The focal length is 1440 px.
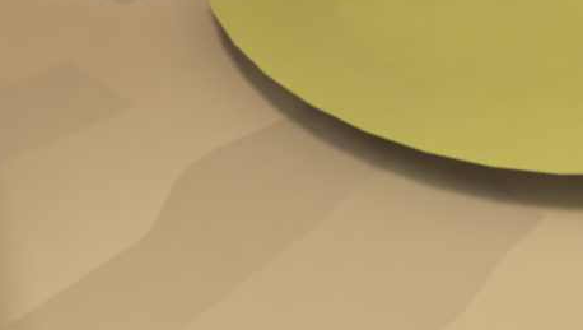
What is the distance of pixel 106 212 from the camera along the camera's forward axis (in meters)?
0.486

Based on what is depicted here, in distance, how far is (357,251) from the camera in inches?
18.83

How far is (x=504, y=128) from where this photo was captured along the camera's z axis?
51.5cm

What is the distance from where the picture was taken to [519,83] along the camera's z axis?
0.548 m

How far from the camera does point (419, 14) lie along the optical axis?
1.901ft

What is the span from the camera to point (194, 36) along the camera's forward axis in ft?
1.862

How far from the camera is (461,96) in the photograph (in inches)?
21.22
